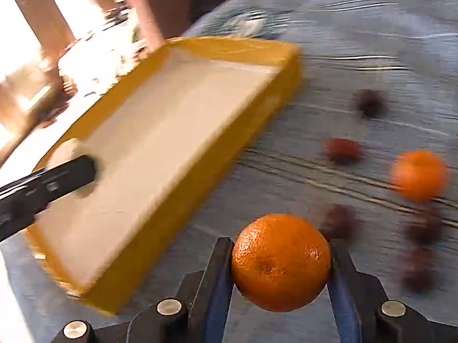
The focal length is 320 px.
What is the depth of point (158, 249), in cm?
23.1
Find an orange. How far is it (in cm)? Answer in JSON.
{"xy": [280, 259], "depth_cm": 9.6}
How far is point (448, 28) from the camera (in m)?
0.32
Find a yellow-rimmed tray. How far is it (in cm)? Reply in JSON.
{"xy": [165, 135], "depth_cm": 34.1}
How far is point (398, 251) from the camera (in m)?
0.20
